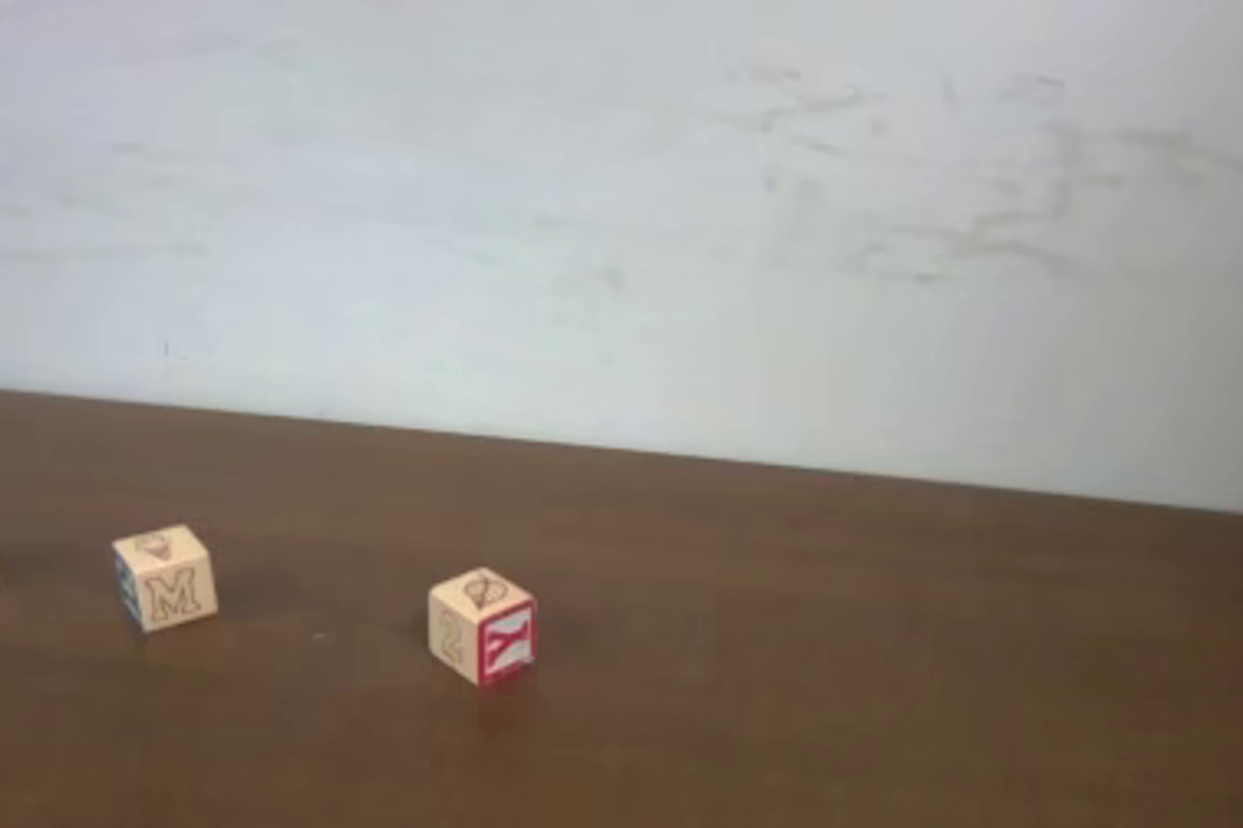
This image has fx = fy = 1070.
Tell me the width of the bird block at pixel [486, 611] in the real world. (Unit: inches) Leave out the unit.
1.6
